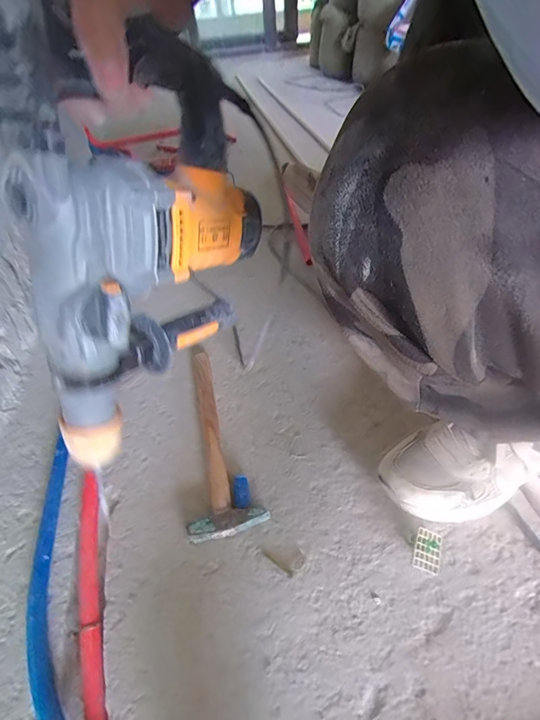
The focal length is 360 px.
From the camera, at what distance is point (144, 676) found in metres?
0.36

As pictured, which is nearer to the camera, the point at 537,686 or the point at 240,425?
the point at 537,686

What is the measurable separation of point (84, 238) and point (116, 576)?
0.38 metres

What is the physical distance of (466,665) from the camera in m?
0.36

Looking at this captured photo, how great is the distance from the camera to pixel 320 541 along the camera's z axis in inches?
17.33

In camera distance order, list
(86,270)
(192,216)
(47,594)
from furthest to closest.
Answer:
(47,594)
(192,216)
(86,270)

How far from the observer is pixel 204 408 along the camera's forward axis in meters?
0.56

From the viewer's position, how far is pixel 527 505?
1.504 ft

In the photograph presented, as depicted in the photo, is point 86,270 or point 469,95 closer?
point 469,95

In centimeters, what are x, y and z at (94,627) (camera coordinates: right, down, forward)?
(-18.9, 28.8, 39.1)

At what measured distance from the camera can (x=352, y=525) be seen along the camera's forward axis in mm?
451

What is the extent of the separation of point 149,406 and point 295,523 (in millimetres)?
297

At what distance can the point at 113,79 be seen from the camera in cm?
23.6

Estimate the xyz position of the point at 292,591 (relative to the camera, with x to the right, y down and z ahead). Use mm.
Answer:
(25, 258, 406)

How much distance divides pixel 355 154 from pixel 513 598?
47.8 centimetres

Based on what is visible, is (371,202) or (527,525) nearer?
(371,202)

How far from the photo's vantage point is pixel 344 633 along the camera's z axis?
0.38 metres

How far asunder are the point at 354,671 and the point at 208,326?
15.28 inches

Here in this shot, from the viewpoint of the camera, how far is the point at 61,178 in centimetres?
22.7

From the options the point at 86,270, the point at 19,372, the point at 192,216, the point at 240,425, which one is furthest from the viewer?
the point at 19,372

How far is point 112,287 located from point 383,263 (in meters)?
0.20

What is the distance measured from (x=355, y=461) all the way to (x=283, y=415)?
0.13 m

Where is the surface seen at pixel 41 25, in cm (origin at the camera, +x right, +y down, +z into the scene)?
(-12.5, -18.2, 19.8)
